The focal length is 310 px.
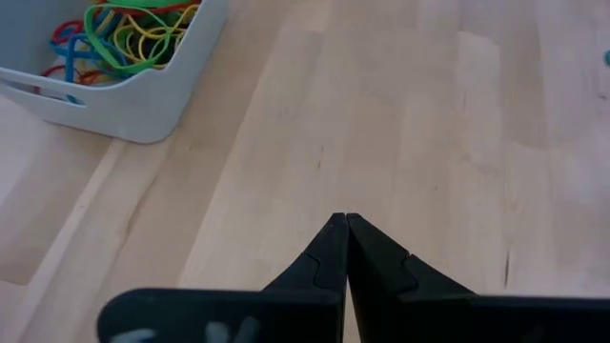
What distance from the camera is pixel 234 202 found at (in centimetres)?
24.0

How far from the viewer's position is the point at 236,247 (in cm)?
22.6

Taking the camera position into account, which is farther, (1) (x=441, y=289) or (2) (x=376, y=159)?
(2) (x=376, y=159)

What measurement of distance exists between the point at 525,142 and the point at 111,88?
0.339 metres

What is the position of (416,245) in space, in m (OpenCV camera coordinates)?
(0.084, 0.055, 0.240)

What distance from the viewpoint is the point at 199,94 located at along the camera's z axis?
0.276 meters

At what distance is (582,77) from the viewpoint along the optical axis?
0.330 m

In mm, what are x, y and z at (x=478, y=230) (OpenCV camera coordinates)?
(139, 45, 249)

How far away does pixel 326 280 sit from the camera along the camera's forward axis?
0.202 ft

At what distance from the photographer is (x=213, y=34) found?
11.16 inches

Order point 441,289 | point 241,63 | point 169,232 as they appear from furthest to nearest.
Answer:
point 241,63 > point 169,232 > point 441,289

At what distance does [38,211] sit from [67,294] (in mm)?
68

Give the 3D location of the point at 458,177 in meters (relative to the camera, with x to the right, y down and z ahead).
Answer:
(0.131, 0.002, 0.267)

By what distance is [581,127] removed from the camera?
0.993ft

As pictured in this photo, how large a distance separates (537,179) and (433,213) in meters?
0.109

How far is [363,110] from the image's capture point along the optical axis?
0.286 metres

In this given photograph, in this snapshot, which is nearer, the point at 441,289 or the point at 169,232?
the point at 441,289

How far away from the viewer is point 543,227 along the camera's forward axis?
0.840ft

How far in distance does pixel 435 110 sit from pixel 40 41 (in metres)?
0.352

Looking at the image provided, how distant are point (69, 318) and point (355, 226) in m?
0.214

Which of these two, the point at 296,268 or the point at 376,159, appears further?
the point at 376,159

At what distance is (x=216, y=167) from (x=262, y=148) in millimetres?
41

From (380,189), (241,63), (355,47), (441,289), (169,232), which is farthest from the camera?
(355,47)
